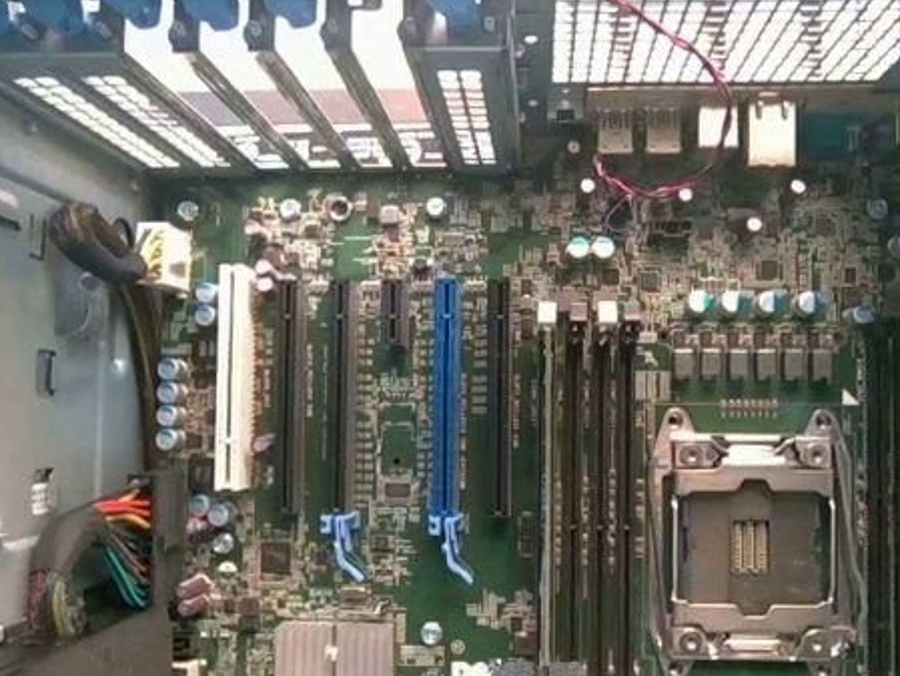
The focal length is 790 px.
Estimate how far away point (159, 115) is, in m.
0.254
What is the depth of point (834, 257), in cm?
30.6
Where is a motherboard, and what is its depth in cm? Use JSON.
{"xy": [660, 444], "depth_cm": 30.5}
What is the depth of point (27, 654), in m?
0.221
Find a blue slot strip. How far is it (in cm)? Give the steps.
Pixel: (443, 502)
Edges: (439, 277), (451, 570)
Apparent span = √((451 - 439)² + (570 - 277)²) = 293 px
Physical span ≈ 11.0 cm
Distance = focal length · physical span / apparent span = 790 · 11.0 / 293 = 29.7 cm
